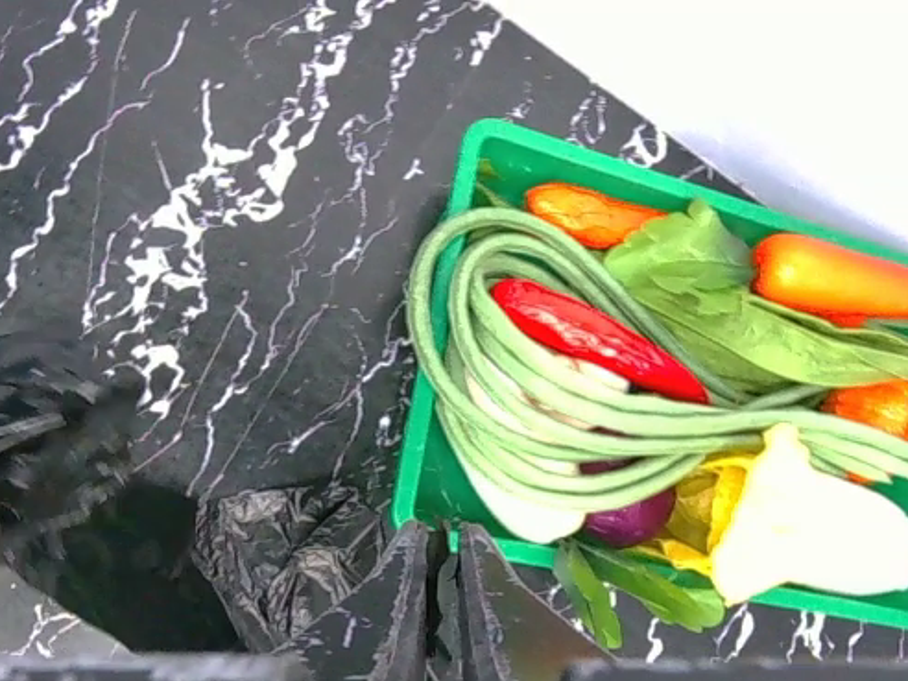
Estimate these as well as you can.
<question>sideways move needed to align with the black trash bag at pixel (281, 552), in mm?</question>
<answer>left: 100 mm</answer>
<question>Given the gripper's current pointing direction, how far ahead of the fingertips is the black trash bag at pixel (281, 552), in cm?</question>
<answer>15.0 cm</answer>
